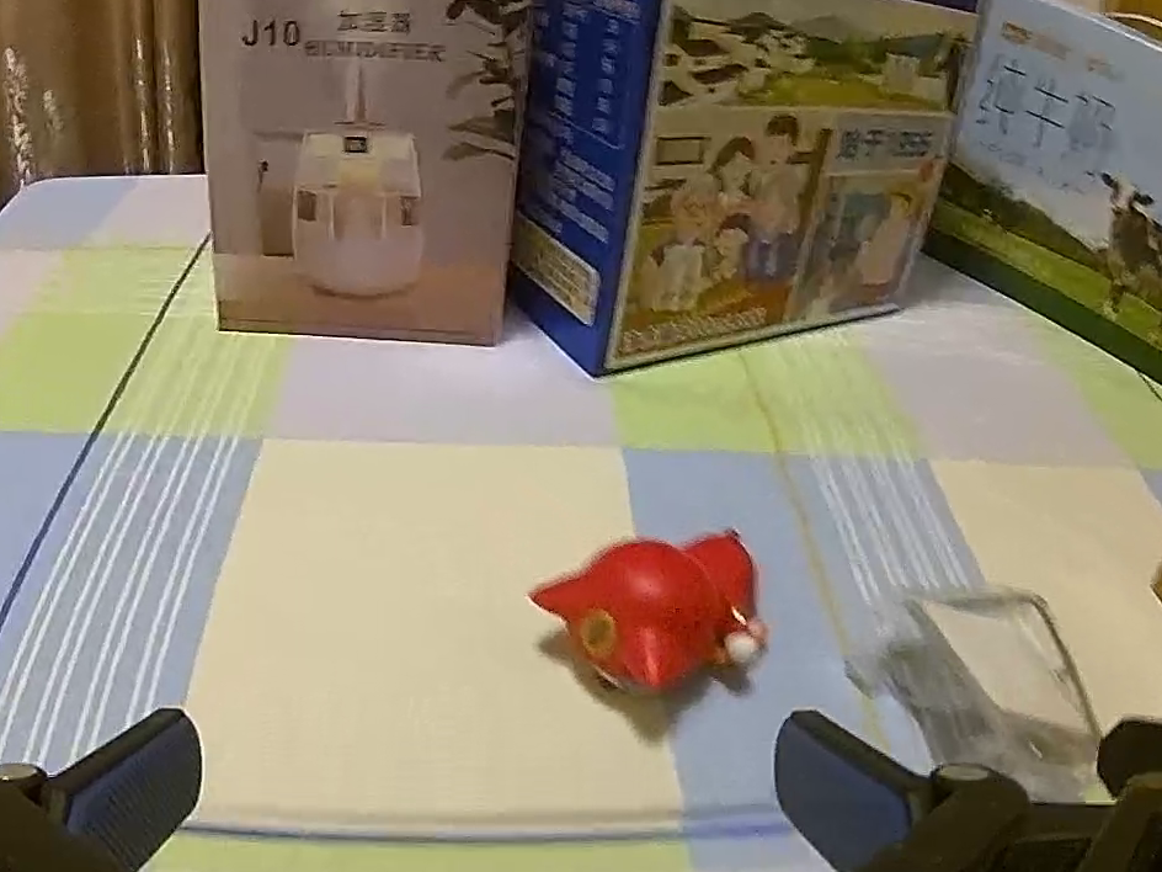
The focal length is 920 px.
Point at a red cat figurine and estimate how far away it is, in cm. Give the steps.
Location: (651, 627)
Edges: (625, 539), (687, 684)
Span in pixels = sqrt((687 - 625)^2 + (684 - 539)^2) = 158 px
True span: about 4.6 cm
Depth = focal length * true span / span in pixels = 920 * 4.6 / 158 = 26.8 cm
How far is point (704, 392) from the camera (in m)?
0.408
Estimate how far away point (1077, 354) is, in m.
0.489
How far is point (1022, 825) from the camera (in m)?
0.081
